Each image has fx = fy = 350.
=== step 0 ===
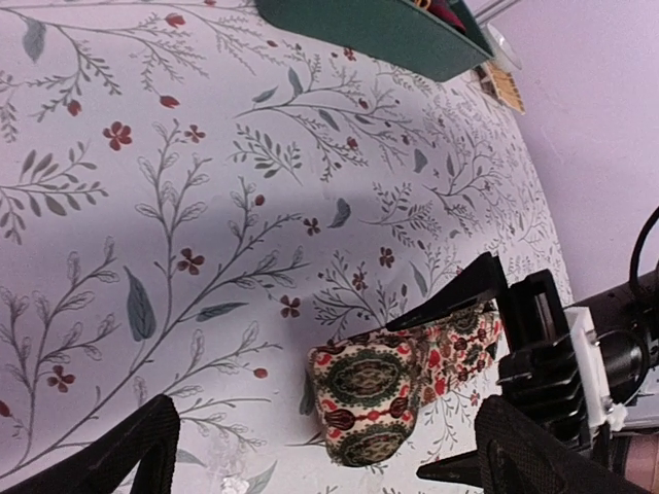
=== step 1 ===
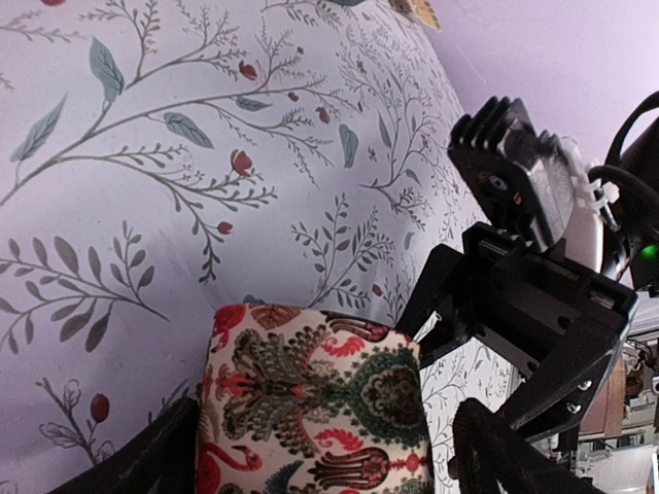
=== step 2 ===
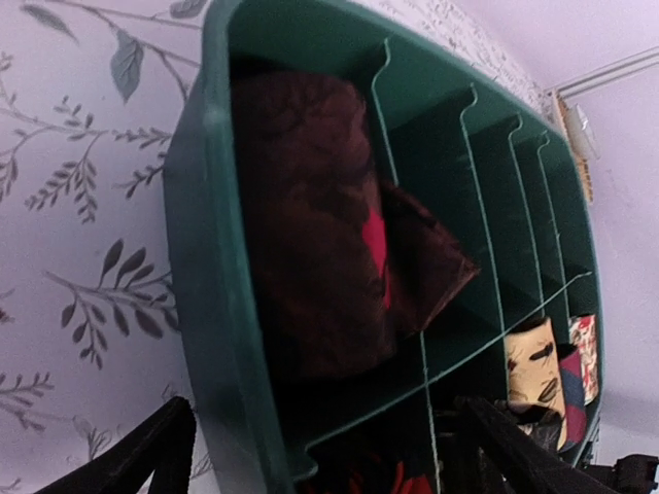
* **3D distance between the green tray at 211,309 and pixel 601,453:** 93.5 cm
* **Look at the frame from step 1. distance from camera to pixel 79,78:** 8.9 cm
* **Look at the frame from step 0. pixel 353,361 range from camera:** 16.1 cm
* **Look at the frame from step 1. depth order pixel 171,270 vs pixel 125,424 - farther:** pixel 171,270
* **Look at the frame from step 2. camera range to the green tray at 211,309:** 8.2 cm
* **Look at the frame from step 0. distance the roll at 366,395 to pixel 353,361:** 1.8 cm
